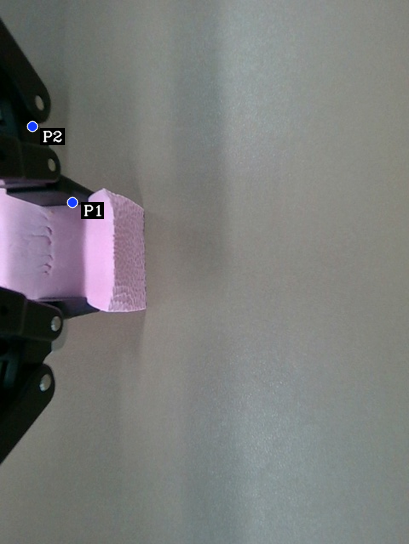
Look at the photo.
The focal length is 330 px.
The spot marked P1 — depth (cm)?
14.1
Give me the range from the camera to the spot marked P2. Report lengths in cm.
11.1
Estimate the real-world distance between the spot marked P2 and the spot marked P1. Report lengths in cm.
3.6
